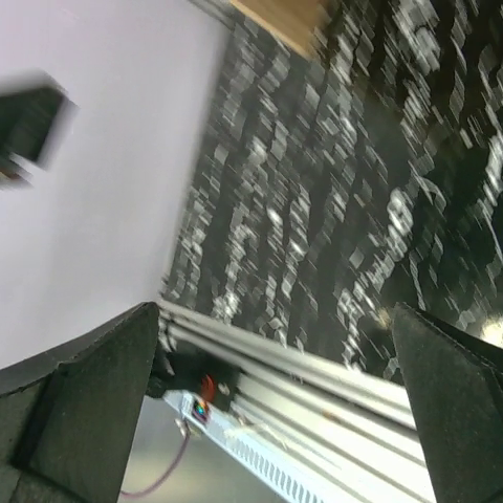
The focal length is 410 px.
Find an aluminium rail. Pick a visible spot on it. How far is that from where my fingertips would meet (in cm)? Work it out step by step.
Where the fingertips would meet: at (273, 309), depth ≈ 14.9 cm
Aluminium rail: at (331, 427), depth ≈ 46.0 cm
Ahead = object depth - fingertip depth = 46.0 - 14.9 = 31.1 cm
Right of the fingertips ≈ 6.1 cm
Down from the fingertips ≈ 17.3 cm
Straight-line distance = √(ahead² + right² + down²) = √(31.1² + 6.1² + 17.3²) = 36.1 cm
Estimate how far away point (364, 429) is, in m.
0.429
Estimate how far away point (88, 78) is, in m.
0.803
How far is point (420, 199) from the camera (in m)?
0.438
